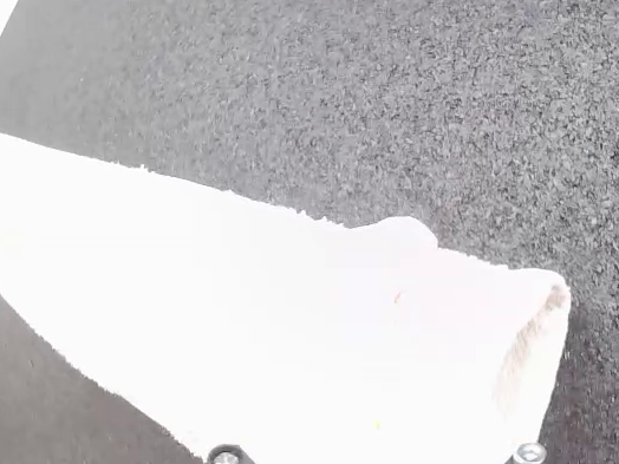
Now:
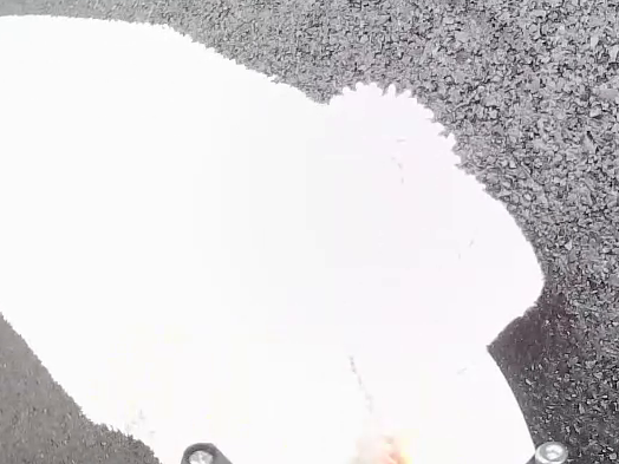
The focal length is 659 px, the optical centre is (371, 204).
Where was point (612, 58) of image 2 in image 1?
[498, 223]
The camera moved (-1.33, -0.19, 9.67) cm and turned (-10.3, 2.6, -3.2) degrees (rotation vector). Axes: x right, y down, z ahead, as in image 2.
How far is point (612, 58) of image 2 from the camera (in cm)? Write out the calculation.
Same point in image 1: (498, 223)
Lens distortion: too large to triangulate
Depth by eye: about 11.4 cm
